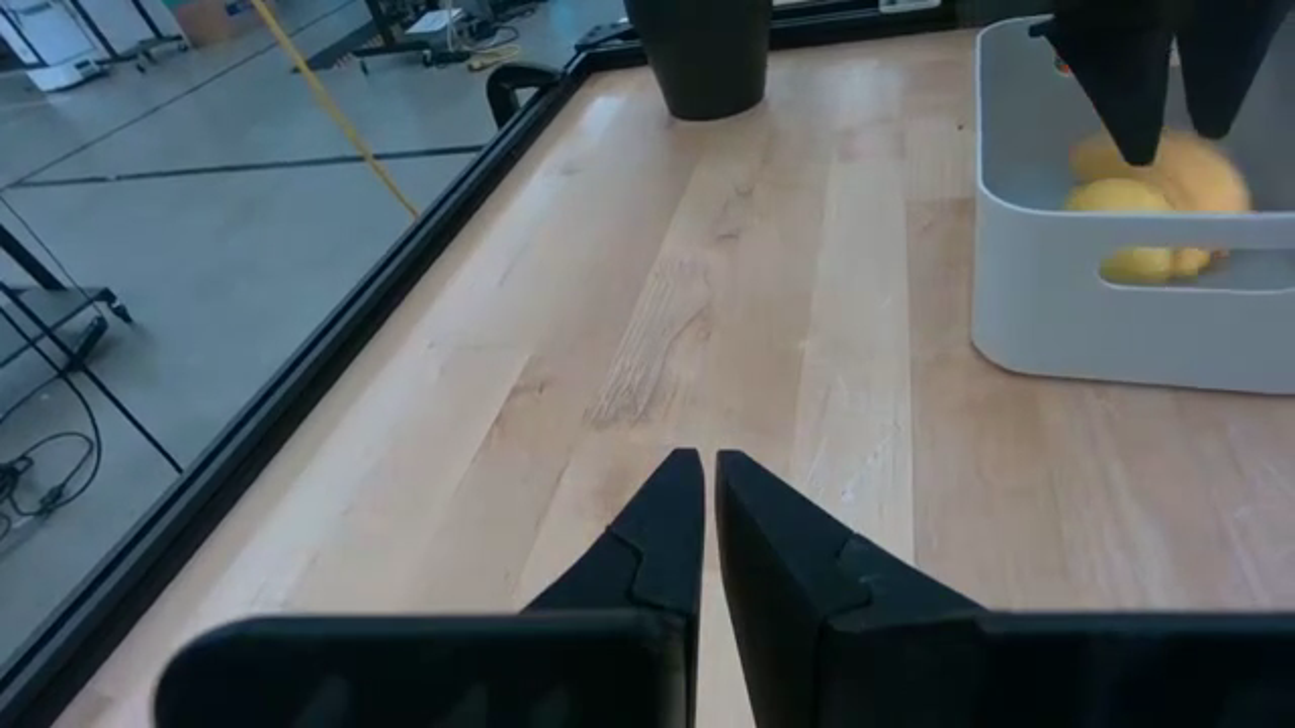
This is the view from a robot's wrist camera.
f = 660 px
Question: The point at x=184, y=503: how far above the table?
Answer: ~1.5 cm.

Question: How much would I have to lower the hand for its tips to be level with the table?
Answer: ~12.6 cm.

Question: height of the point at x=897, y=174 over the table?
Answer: ~0.0 cm.

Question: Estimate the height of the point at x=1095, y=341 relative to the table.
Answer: ~2.7 cm.

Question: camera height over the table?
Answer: ~21.5 cm.

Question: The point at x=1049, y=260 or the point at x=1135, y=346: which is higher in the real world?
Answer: The point at x=1049, y=260.

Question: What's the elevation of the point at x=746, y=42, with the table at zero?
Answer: ~5.1 cm.

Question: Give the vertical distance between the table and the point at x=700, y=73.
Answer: ~3.8 cm.

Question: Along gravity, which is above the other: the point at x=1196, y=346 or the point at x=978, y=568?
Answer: The point at x=1196, y=346.

